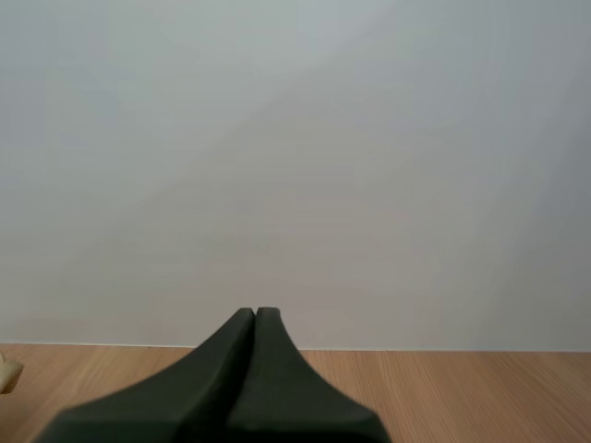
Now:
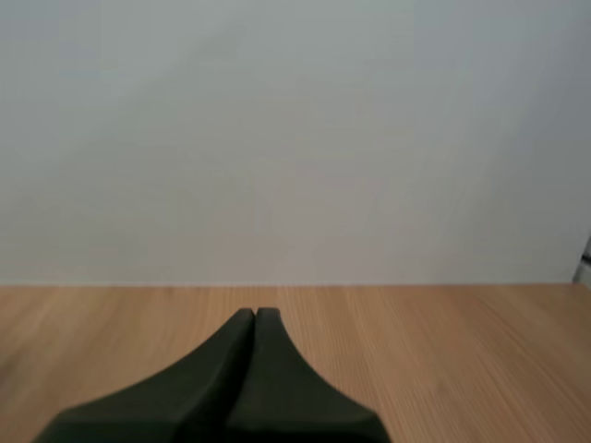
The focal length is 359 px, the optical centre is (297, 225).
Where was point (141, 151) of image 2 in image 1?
[183, 218]
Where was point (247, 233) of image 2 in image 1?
[279, 294]
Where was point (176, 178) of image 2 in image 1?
[214, 242]
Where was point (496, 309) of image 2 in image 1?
[538, 377]
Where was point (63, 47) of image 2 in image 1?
[122, 131]
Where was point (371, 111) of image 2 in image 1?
[398, 178]
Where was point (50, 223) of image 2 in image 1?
[96, 284]
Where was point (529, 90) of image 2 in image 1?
[552, 156]
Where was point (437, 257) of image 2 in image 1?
[470, 320]
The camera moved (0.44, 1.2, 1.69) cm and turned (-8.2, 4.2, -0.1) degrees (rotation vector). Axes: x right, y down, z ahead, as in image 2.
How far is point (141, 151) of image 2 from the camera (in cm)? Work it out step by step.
In image 1: (183, 218)
Lens distortion: small
Corrected for the turn = (183, 218) rotated by (8.2, -4.2, 0.1) degrees = (152, 165)
Parallax in y = 165 - 151 = 14 px
Pixels from centre = 165 - 225 = -60 px
Depth = (focal length × move down - pixels from centre × move ahead) / parallax = (359 × 1.2 - (-60) × 1.69) / 14 = (430.8 - (-101.4)) / 14 = 532.2 / 14 = 38.0 cm
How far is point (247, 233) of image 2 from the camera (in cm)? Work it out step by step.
In image 1: (279, 294)
Lens distortion: small
Corrected for the turn = (279, 294) rotated by (8.2, -4.2, 0.1) degrees = (253, 242)
Parallax in y = 242 - 233 = 9 px, too small to triangulate
Estimated depth ≈ 42.3 cm
